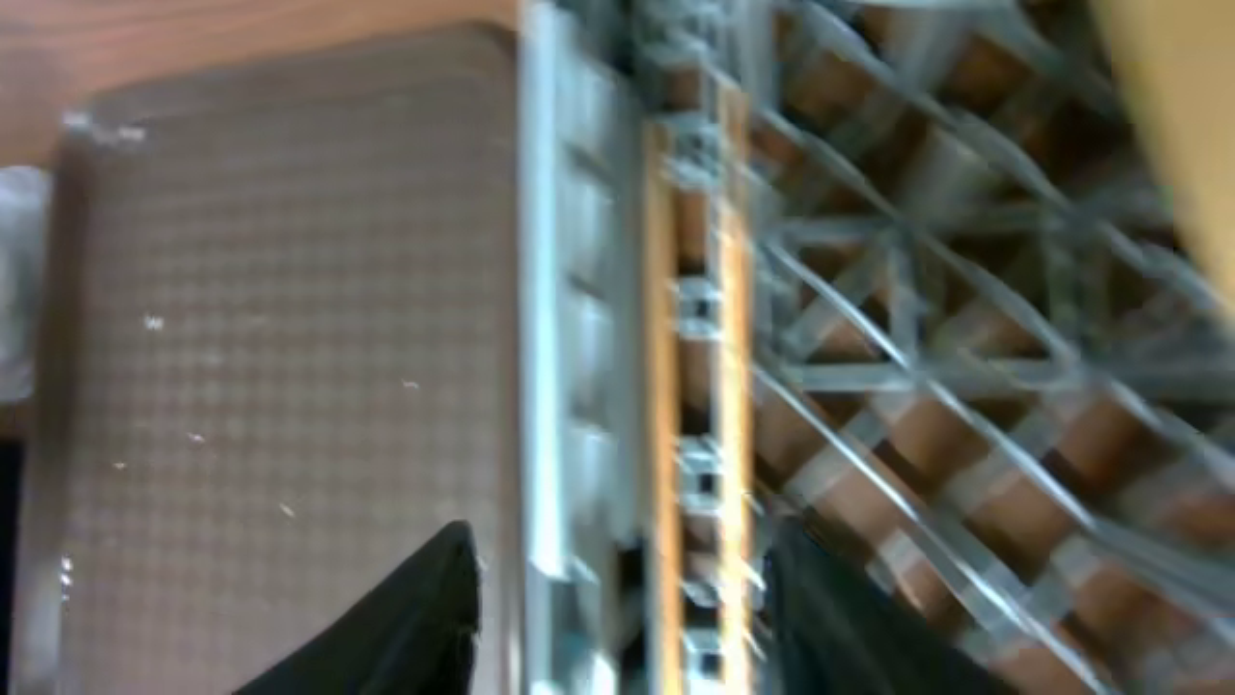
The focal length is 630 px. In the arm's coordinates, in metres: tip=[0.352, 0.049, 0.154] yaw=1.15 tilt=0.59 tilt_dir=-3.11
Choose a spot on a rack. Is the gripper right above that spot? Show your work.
Rack: at (927, 367)
Where the gripper would land: (724, 473)
Gap right in the picture ≈ 0.071 m
Gap up in the picture ≈ 0.039 m
Picture right, in the arm's axes = (cos(yaw), sin(yaw)) = (cos(1.15), sin(1.15)) = (0.408, 0.913)
Picture up, in the arm's axes = (-sin(yaw), cos(yaw)) = (-0.913, 0.408)
Move = gap right · picture right + gap up · picture up = 0.071 · (0.408, 0.913) + 0.039 · (-0.913, 0.408) = (-0.007, 0.081) m
Goal = tip + move = (0.352, 0.049) + (-0.007, 0.081) = (0.345, 0.130) m
Length of the move = √((-0.007)² + 0.081²) = 0.081 m
Lined up (within 0.02 m)? 0.081 ≥ 0.02, so no
